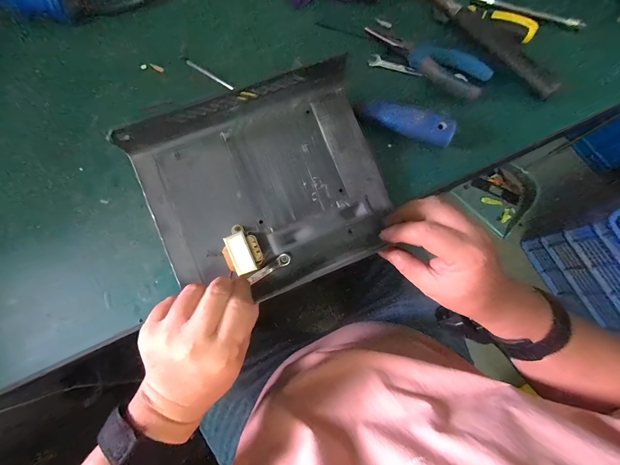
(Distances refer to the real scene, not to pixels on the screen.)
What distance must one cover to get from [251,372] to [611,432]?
17.61 inches

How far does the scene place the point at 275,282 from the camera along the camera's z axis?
0.26m

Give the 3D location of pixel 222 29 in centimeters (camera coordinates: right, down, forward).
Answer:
(-10.9, -25.1, 33.7)

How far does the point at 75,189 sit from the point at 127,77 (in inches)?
5.99

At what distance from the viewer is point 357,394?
0.28 m

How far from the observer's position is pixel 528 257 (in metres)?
1.09

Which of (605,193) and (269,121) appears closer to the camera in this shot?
(269,121)

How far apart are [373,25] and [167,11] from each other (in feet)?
0.85

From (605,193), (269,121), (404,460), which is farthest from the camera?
(605,193)

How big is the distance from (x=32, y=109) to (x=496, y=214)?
1.39m

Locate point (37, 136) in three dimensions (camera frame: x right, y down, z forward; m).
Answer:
(-0.316, -0.112, 0.315)

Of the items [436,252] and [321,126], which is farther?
[321,126]

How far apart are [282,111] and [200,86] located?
122mm

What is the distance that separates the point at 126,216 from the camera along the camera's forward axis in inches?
11.69

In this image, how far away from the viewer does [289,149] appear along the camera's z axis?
0.919 ft

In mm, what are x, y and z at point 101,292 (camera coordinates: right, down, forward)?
(-214, 62, 280)

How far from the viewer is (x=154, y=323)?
20.7 centimetres

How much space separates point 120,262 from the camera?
0.940 feet

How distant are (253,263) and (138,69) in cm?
30.1

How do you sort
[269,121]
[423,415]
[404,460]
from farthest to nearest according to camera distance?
1. [269,121]
2. [423,415]
3. [404,460]

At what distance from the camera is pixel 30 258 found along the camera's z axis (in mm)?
287

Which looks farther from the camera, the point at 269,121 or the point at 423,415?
the point at 269,121

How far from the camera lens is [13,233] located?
0.29m
